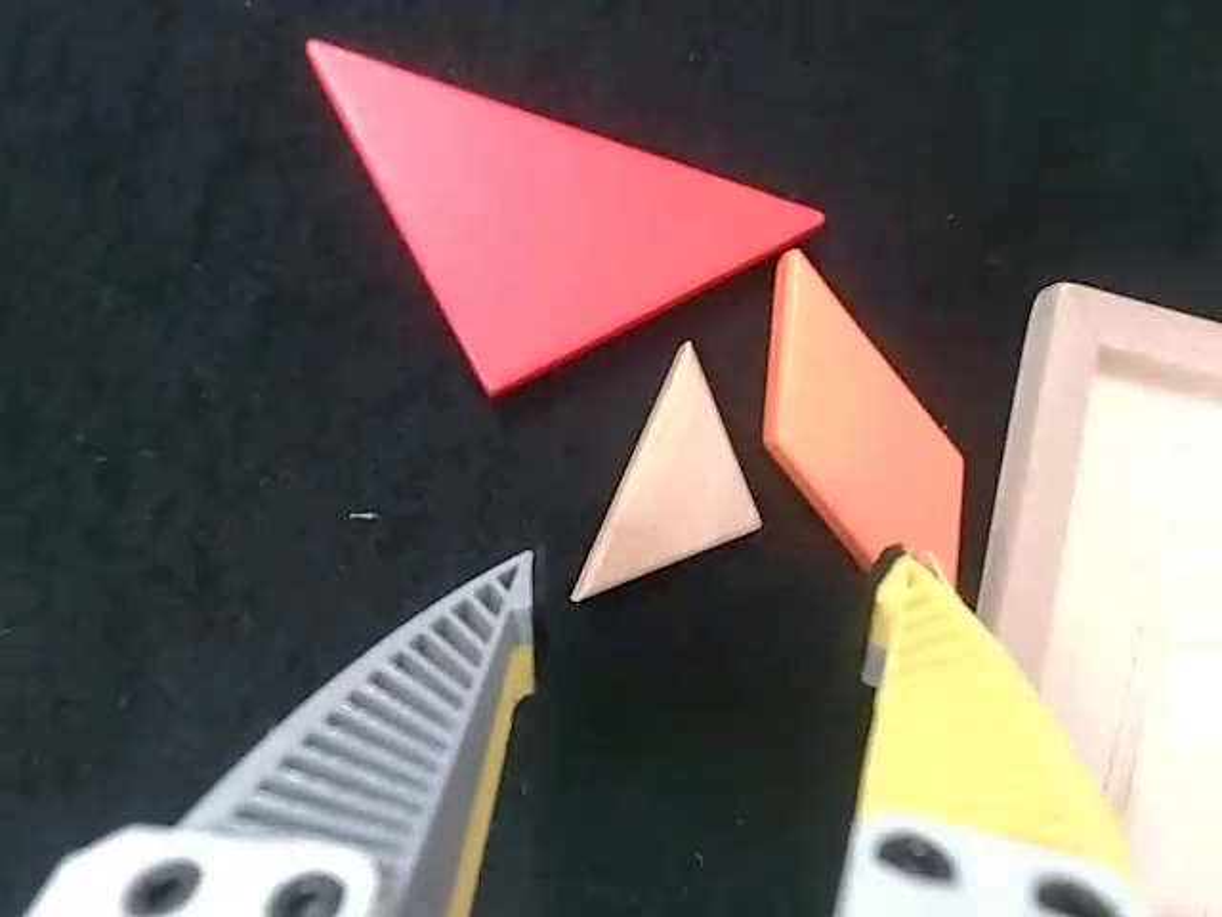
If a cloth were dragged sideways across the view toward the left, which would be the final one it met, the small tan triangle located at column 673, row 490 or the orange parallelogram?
the small tan triangle
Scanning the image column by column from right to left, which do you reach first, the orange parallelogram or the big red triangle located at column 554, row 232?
the orange parallelogram
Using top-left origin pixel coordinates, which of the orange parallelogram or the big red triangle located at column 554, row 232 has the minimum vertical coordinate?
the big red triangle
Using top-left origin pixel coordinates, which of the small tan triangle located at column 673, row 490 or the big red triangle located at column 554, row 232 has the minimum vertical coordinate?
the big red triangle
